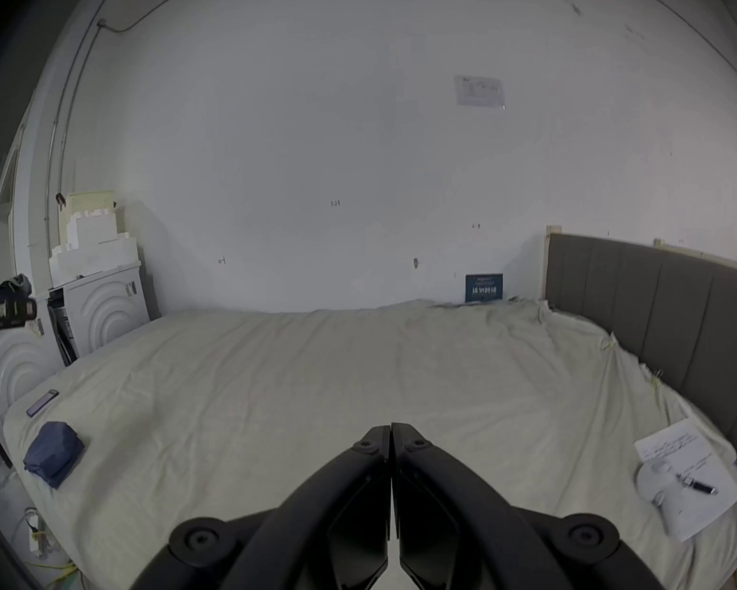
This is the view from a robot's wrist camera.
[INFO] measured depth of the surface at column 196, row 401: 20.8 in
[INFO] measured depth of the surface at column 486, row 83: 35.9 in
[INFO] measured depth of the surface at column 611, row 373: 16.5 in
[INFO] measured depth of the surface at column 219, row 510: 10.7 in
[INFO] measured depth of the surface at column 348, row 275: 48.1 in
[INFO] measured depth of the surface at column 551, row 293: 37.0 in
